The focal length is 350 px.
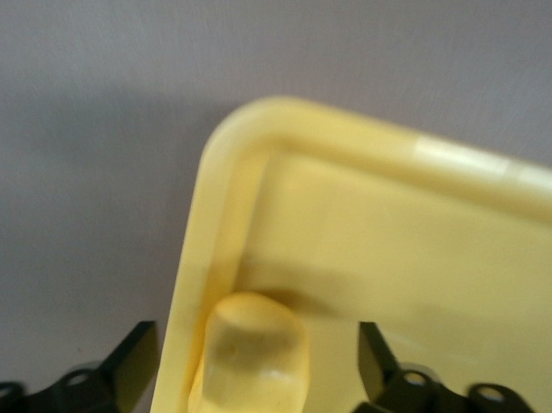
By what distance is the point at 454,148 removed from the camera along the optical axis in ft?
0.525

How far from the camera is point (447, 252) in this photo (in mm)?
186

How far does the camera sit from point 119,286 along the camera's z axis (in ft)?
0.730

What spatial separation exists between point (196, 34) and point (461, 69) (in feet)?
0.430

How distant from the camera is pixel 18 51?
198 mm

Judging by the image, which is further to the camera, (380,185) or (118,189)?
(118,189)

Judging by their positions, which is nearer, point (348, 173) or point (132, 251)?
point (348, 173)

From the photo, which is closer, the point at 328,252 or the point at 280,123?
the point at 280,123

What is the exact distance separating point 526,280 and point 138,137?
225 mm

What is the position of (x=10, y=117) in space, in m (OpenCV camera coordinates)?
(-0.157, -0.052, 0.208)

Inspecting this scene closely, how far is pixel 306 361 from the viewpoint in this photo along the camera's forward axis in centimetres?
19.0

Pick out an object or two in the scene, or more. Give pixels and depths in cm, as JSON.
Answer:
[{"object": "potato", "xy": [260, 346], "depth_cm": 17.8}, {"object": "tray", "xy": [394, 228], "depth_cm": 18.8}]

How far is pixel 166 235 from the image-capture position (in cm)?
21.1

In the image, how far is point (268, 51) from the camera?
6.90 inches

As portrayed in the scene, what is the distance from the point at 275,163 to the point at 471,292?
128mm

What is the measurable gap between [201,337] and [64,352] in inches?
4.41

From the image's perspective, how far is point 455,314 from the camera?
19.3 centimetres

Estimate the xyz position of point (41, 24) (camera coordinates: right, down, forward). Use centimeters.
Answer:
(-12.7, -9.8, 19.2)
